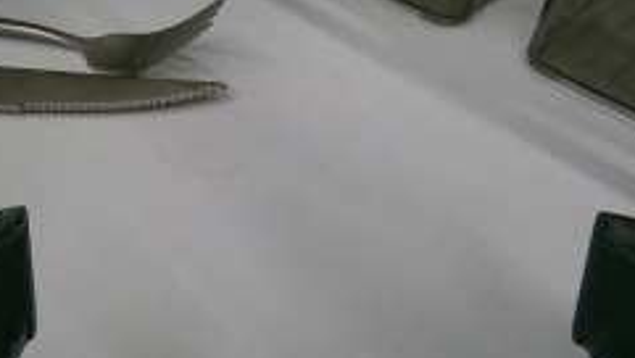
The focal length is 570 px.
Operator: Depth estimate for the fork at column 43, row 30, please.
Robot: Around 21.5 cm.
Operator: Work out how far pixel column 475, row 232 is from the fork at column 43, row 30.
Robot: roughly 17.6 cm
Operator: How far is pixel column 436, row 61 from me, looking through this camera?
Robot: It's 20.8 cm away.
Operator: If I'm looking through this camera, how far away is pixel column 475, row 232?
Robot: 16.2 cm.
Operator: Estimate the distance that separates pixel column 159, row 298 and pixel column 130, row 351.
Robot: It's about 1.6 cm.
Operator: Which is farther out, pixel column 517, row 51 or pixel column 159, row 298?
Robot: It's pixel column 517, row 51.
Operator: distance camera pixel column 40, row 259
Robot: Depth: 15.4 cm.
